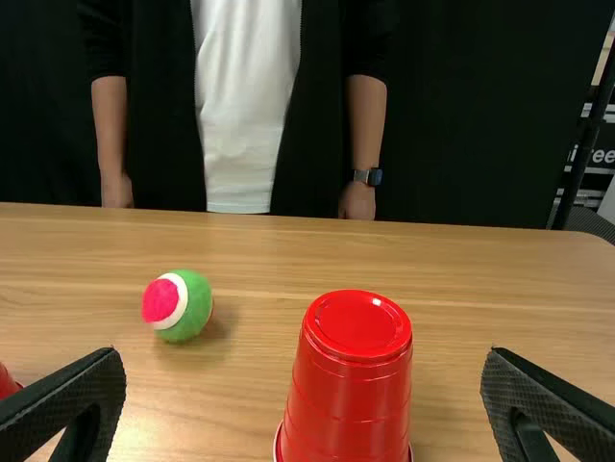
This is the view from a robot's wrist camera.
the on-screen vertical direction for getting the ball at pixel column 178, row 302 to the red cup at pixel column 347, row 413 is down
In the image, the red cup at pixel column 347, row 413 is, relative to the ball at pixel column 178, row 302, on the right.
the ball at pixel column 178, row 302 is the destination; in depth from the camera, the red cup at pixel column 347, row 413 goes farther
